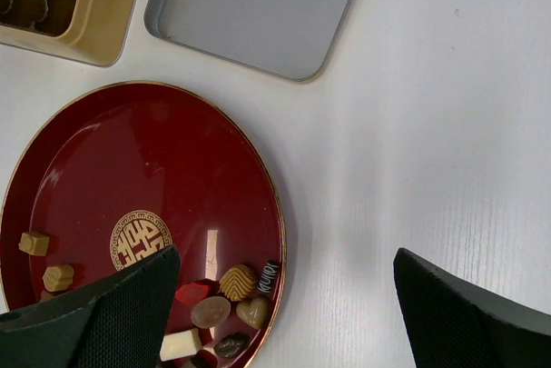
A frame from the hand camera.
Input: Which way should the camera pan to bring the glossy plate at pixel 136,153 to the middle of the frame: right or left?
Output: left
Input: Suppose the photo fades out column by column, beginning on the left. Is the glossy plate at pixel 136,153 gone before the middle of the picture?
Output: yes
